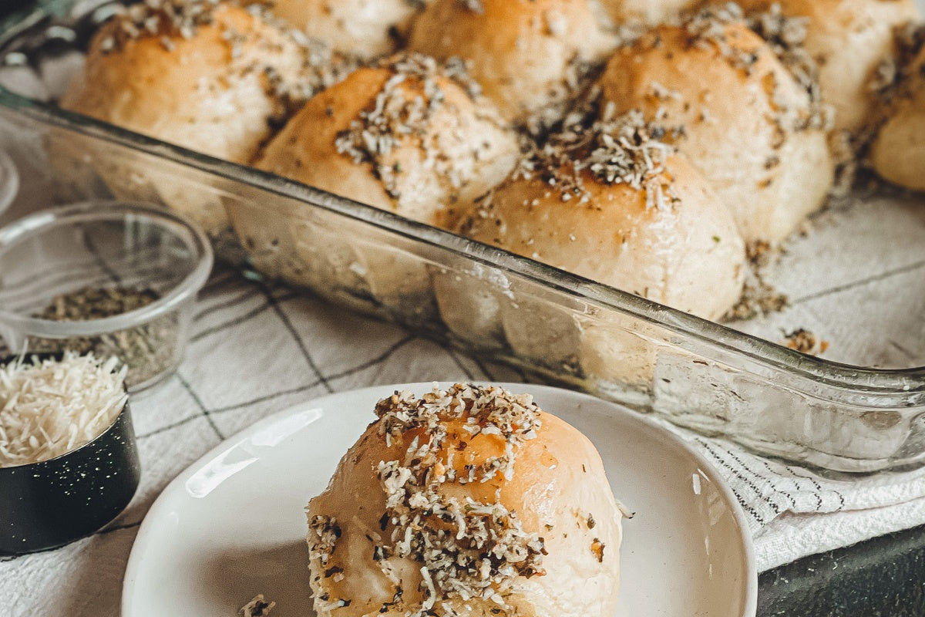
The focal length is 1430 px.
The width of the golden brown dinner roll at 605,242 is seven centimetres.
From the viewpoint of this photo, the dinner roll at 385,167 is thirty-four centimetres away.
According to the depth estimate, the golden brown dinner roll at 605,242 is thirty-two centimetres from the camera.
